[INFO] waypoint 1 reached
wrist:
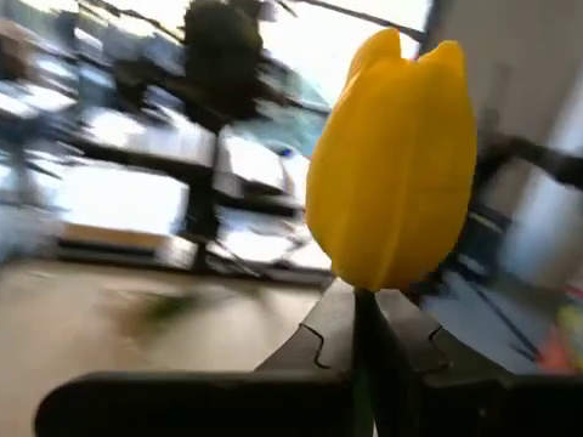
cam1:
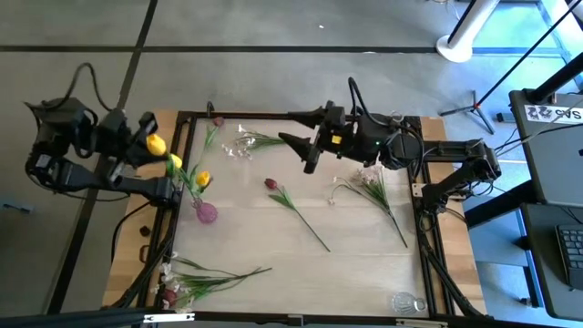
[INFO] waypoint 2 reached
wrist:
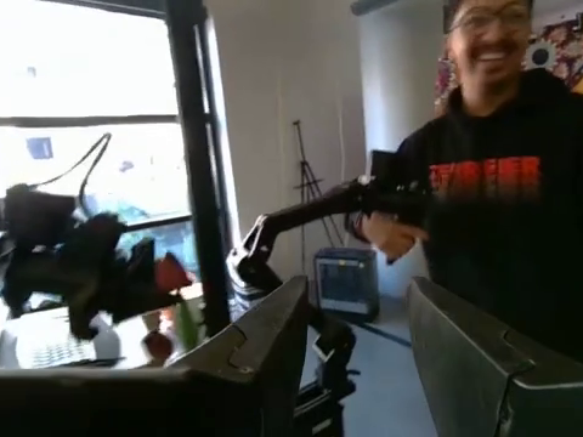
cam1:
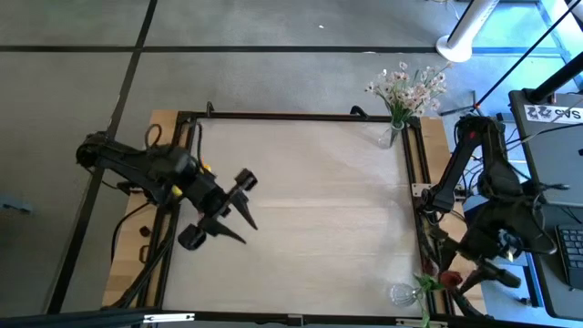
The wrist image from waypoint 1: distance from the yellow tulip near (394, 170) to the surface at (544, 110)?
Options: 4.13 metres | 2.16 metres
4.13 metres
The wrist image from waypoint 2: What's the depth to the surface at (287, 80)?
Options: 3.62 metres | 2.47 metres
3.62 metres
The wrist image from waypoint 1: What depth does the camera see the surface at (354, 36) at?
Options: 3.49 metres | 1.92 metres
3.49 metres
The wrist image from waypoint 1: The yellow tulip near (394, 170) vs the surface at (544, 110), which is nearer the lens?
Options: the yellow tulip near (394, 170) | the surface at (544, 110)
the yellow tulip near (394, 170)
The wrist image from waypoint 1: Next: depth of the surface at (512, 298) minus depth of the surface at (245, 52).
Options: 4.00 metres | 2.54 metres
2.54 metres
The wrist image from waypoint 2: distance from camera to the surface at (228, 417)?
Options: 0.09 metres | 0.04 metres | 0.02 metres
0.04 metres
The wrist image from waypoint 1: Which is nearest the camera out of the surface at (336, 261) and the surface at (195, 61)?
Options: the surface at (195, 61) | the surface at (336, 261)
the surface at (336, 261)
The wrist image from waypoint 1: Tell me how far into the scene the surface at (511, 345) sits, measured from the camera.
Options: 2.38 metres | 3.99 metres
2.38 metres
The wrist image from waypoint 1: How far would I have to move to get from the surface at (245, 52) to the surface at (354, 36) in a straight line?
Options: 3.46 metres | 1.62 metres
3.46 metres
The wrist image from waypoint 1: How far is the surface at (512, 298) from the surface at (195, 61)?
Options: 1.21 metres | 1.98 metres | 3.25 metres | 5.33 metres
3.25 metres
